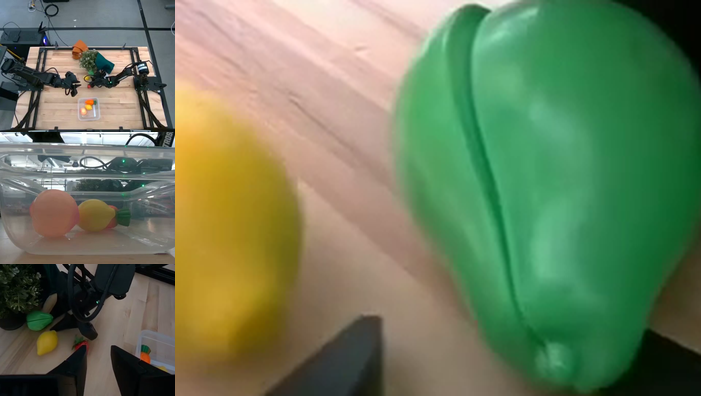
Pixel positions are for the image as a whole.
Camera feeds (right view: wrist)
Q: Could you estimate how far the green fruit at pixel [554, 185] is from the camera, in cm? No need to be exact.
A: Somewhere near 8 cm.
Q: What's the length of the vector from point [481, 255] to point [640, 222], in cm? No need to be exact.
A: My estimate is 2 cm.
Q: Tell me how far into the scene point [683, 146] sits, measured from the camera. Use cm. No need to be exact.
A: Maybe 9 cm.
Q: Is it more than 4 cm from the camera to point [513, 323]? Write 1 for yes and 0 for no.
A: 1
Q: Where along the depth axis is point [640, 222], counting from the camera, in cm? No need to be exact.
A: It's 8 cm away.
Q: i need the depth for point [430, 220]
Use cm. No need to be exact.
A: Approximately 10 cm.
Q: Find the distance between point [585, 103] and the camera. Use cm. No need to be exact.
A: About 9 cm from the camera.
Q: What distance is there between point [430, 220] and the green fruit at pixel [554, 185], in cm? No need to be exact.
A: Estimated: 2 cm.
